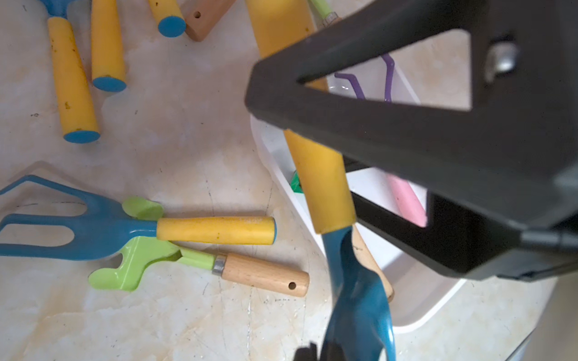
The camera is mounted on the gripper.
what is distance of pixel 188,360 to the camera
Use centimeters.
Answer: Looks like 27.6 centimeters.
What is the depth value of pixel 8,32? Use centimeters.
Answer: It's 29.7 centimeters away.
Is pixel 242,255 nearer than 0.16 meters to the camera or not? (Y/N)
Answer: N
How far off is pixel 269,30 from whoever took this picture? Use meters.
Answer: Estimated at 0.119 meters.
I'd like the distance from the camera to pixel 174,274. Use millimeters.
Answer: It's about 287 millimeters away.
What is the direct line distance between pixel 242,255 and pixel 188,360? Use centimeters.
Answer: Roughly 9.6 centimeters.
